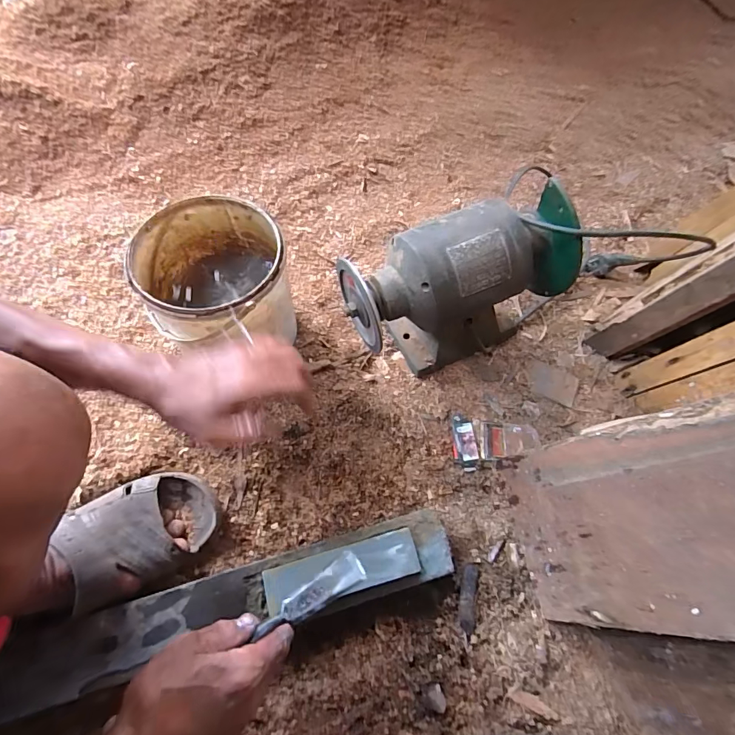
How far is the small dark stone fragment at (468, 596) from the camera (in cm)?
51.3
